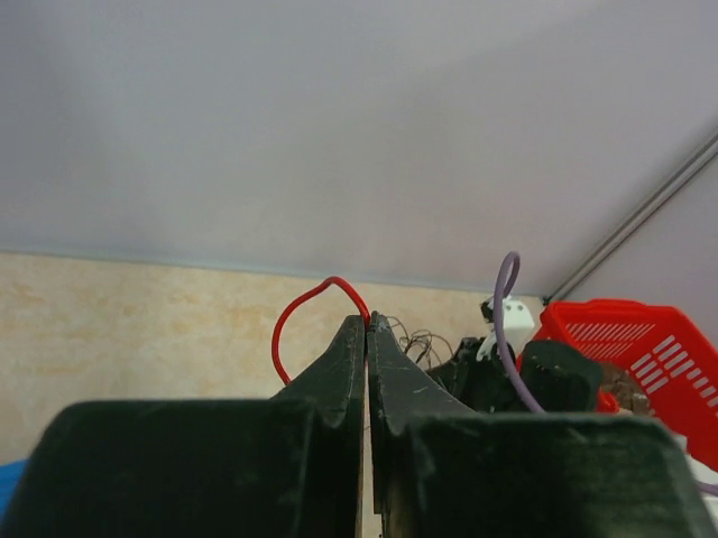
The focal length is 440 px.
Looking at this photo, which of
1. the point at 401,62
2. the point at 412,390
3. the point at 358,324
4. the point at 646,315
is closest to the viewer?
the point at 412,390

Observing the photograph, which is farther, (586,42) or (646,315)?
(646,315)

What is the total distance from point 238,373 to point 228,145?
31.7cm

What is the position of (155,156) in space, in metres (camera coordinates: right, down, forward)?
(-0.276, -0.149, 0.573)

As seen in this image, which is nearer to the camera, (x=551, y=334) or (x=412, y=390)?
(x=412, y=390)

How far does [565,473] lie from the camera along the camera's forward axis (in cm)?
3.0

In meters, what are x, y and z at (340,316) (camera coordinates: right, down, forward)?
(-0.042, 0.081, 0.763)

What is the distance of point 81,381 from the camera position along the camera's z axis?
537 mm

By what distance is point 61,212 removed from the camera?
0.602 m

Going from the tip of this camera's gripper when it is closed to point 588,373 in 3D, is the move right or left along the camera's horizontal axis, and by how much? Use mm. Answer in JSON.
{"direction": "right", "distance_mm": 198}

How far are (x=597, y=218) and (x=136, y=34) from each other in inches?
33.08

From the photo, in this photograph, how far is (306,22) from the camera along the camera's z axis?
19.33 inches

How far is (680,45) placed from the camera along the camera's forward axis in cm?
62.0

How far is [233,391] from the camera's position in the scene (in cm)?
60.2

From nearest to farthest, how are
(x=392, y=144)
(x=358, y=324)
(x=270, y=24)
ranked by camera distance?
(x=358, y=324), (x=270, y=24), (x=392, y=144)

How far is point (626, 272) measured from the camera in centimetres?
91.2

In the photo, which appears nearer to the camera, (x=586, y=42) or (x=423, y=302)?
(x=586, y=42)

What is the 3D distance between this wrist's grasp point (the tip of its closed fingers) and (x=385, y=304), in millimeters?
677

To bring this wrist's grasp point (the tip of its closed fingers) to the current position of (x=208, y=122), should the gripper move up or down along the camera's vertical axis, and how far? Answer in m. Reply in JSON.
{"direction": "up", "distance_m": 0.206}

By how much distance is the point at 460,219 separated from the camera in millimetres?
793

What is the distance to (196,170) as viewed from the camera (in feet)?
1.976

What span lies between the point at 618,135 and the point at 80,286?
87.2 cm

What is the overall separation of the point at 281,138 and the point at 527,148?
0.392 m

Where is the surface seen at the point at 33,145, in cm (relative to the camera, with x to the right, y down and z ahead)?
(-40.3, -15.2, 52.6)

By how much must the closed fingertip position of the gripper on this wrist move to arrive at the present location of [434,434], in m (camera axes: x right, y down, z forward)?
(0.004, -0.007, -0.117)

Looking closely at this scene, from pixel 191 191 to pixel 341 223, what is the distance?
24.0cm

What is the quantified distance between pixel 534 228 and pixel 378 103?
44.1cm
